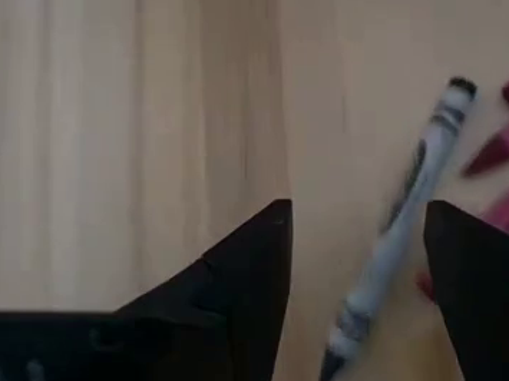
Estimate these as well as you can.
<question>How far do the arm's fingertips sit from the silvery-grey crayon @ (364, 298)? Roughly is fine.</question>
<answer>3 cm.</answer>
